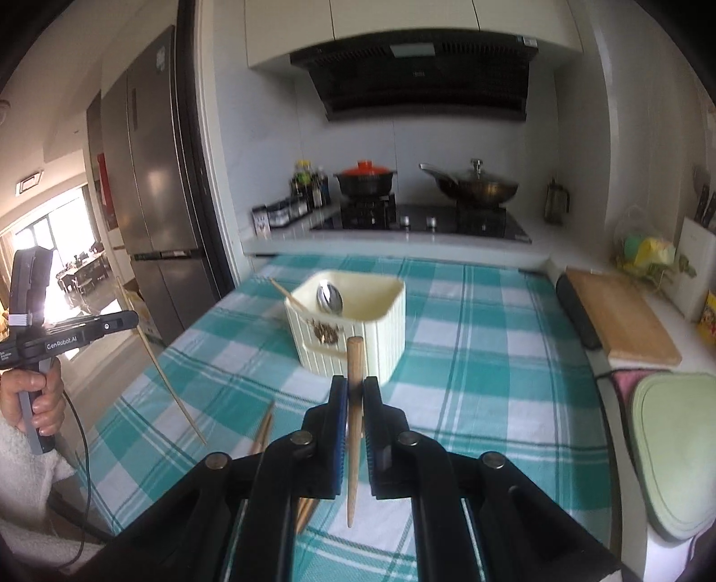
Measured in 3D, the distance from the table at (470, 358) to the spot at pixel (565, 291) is thirty-one centimetres.
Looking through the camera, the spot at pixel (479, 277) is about sixty-eight centimetres away.
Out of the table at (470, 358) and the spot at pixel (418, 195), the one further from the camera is the spot at pixel (418, 195).
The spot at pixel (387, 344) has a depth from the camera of thirty-eight centimetres.
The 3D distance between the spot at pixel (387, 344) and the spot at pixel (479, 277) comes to forty-two centimetres.
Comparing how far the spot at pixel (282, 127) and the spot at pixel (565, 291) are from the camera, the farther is the spot at pixel (282, 127).
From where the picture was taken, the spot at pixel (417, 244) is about seventy-seven centimetres away.
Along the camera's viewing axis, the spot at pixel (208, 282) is one hundred six centimetres out.
